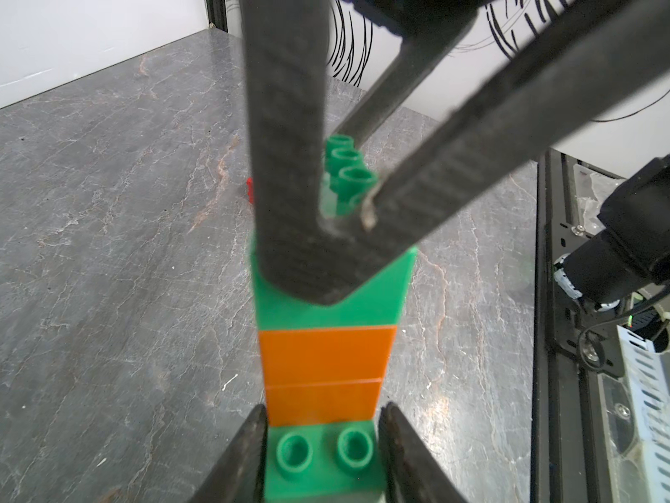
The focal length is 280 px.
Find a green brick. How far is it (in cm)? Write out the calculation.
Location: (311, 472)
Edges: (265, 469), (380, 461)
Span in pixels = √((380 − 265)² + (469 − 461)²) = 115 px
Physical span ≈ 3.1 cm
Distance = focal length × physical span / span in pixels = 280 × 3.1 / 115 = 7.5 cm
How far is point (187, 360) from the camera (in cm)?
23.7
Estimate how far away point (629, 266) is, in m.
0.280
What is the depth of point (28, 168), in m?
0.326
